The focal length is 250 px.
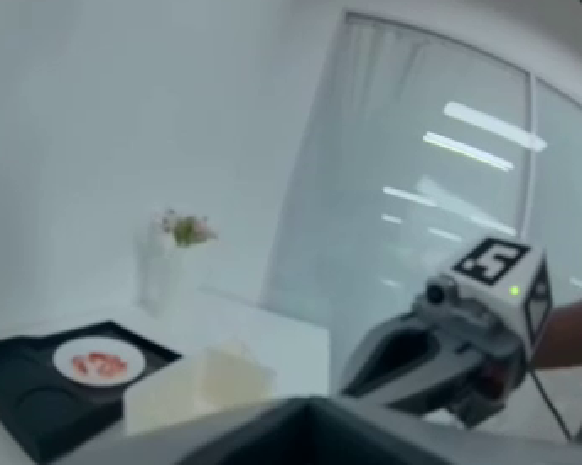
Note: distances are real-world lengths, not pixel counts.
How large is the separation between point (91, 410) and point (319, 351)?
2.068ft

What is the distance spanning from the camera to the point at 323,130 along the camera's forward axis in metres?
1.165

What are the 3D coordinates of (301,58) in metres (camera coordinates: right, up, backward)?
(0.044, 0.904, -1.215)

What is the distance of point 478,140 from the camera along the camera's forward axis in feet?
3.523

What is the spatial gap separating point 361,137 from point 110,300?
3.804 ft

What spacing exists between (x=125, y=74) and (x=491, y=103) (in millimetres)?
1581

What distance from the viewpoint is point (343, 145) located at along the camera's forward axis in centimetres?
114.4

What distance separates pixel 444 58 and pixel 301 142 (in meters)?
0.966

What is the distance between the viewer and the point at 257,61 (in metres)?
1.102

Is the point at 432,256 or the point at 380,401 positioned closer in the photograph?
the point at 380,401

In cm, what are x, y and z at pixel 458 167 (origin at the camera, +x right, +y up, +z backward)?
(77.6, 32.8, -106.7)

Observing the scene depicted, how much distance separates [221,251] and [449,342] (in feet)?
3.504

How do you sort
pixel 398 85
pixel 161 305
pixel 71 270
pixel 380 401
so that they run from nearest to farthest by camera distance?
1. pixel 380 401
2. pixel 71 270
3. pixel 161 305
4. pixel 398 85

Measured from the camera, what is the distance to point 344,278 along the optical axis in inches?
41.50

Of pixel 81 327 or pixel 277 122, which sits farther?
pixel 277 122

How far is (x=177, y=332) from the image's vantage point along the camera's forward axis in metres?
0.600

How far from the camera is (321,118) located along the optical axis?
117.5 centimetres

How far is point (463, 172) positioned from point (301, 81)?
34.96 inches

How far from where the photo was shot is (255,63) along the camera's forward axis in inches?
43.24

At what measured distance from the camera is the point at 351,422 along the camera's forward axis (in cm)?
7.2

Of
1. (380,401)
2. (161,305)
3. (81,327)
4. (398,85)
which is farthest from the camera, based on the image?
(398,85)

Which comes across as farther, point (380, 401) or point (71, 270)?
point (71, 270)

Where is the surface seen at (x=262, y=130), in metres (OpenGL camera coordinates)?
(-0.135, 0.482, -1.182)
